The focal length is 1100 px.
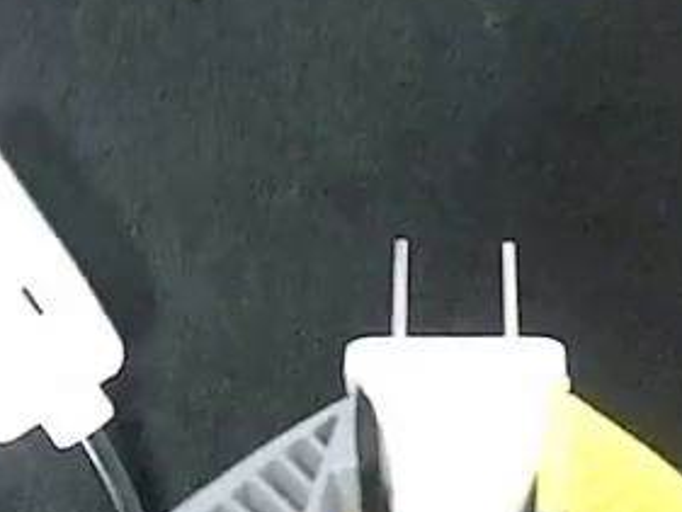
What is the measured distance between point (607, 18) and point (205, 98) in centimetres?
8.9

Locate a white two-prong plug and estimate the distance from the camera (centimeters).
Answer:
(452, 377), 12.8 centimeters

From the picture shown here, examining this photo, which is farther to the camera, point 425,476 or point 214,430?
point 214,430

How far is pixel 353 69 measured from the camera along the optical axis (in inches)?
8.92

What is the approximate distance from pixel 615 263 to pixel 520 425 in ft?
0.405

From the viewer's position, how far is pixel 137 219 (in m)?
0.220

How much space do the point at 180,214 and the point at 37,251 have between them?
0.030m

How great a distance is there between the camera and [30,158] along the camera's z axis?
0.708ft

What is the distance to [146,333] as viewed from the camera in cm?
22.1

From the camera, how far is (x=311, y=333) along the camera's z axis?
0.228 metres

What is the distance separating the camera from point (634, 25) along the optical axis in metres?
0.238

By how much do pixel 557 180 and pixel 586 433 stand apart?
0.124m

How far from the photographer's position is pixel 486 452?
12.4cm

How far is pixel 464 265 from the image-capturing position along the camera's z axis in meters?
0.233

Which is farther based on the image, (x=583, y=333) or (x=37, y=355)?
(x=583, y=333)

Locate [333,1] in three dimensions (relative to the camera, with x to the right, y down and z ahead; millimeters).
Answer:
(-1, -52, 225)

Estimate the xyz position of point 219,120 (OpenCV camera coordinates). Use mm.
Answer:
(-24, -27, 222)

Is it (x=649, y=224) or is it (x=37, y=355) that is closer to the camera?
(x=37, y=355)
